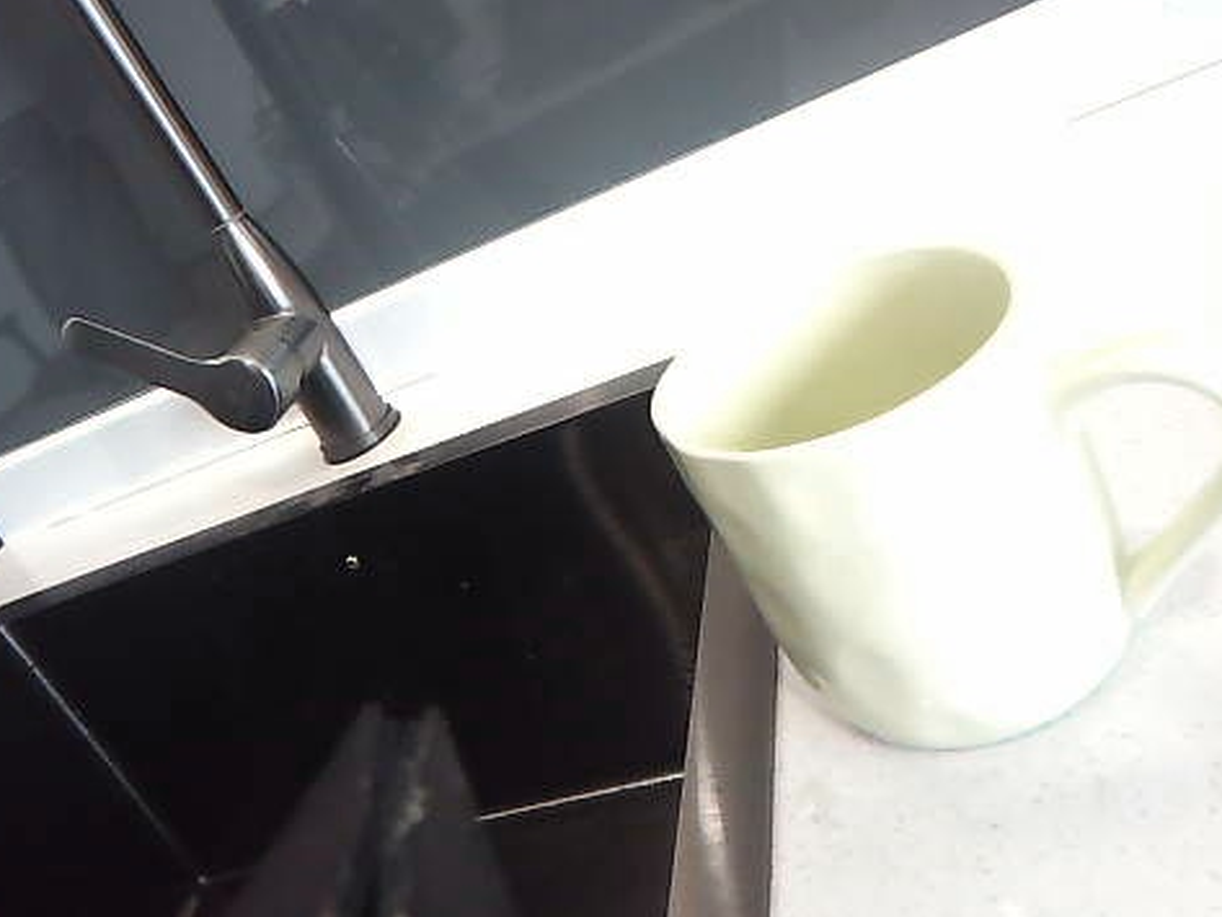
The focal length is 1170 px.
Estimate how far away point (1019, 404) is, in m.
0.240
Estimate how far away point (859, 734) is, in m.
0.290
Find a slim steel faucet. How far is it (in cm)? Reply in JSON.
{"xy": [290, 357], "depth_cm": 59.3}
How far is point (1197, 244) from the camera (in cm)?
40.5
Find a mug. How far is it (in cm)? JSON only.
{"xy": [895, 476], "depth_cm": 23.8}
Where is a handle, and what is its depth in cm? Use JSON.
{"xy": [1135, 360], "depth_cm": 23.5}
